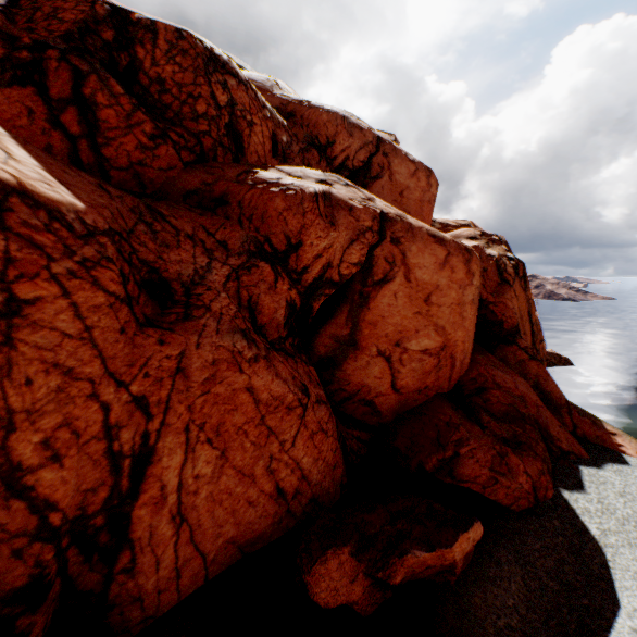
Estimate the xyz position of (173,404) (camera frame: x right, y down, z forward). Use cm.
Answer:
(-402, 239, 974)

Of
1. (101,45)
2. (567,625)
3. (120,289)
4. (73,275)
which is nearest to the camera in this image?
(73,275)

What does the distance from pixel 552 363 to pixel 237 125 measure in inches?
1754

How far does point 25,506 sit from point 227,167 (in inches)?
547

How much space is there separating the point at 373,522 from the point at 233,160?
16.9 meters

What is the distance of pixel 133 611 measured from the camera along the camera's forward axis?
8.85 m

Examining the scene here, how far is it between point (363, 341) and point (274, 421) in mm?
7173

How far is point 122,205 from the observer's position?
9937 mm

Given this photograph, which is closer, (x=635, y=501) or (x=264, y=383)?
(x=264, y=383)

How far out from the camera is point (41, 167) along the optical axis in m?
8.39

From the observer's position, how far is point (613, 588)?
11820 millimetres

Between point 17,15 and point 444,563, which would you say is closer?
point 444,563

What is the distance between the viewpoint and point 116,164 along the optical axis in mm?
13964

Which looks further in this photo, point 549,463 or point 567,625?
point 549,463

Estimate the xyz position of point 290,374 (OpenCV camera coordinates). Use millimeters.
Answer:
(-1016, 2050, 12841)

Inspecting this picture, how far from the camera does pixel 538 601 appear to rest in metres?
11.2

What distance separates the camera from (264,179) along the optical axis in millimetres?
15239

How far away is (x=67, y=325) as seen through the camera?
7.45 m

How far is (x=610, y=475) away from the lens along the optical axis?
1819 cm

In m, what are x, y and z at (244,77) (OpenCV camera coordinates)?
(-3.96, -12.84, 18.52)

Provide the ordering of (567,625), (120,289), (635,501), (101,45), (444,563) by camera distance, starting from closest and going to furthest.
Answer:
(120,289) → (444,563) → (567,625) → (101,45) → (635,501)

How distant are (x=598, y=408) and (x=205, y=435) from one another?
114ft

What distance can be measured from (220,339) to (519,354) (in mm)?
22925
